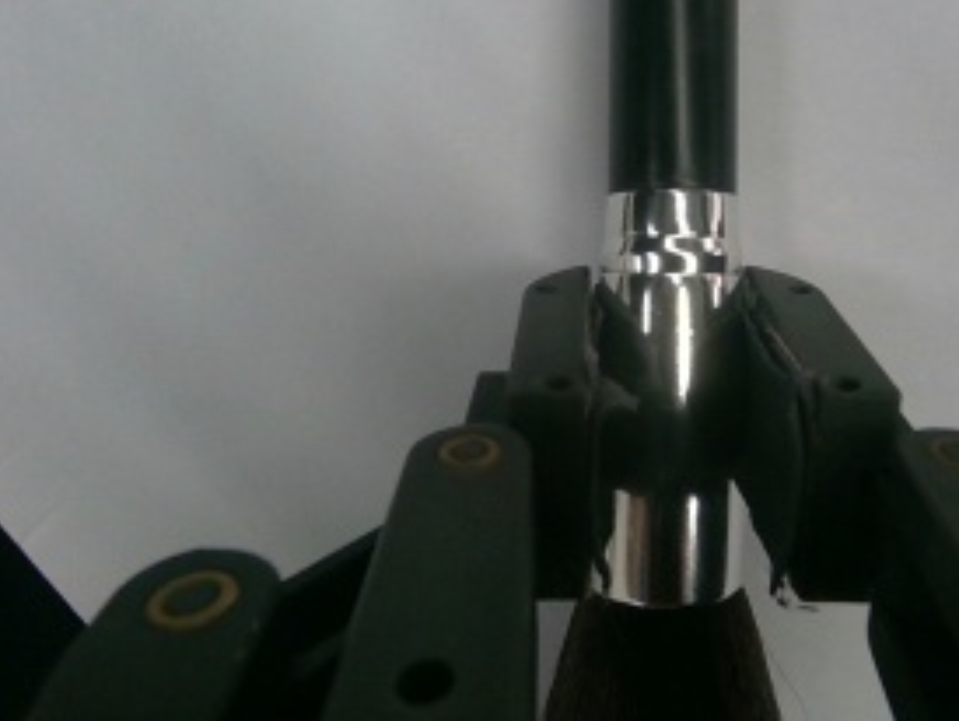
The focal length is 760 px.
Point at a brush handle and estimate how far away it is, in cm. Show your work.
Location: (673, 82)
Opposite edges: (614, 35), (733, 37)
Apparent span = sqrt((733 - 614)^2 + (37 - 35)^2) = 119 px
Actual span ≈ 1.3 cm
Depth = focal length * actual span / apparent span = 760 * 1.3 / 119 = 8.3 cm
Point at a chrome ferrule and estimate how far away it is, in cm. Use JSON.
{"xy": [673, 264], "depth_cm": 8.2}
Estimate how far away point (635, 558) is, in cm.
8.1
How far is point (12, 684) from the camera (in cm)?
12.2
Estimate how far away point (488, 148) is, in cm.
11.2
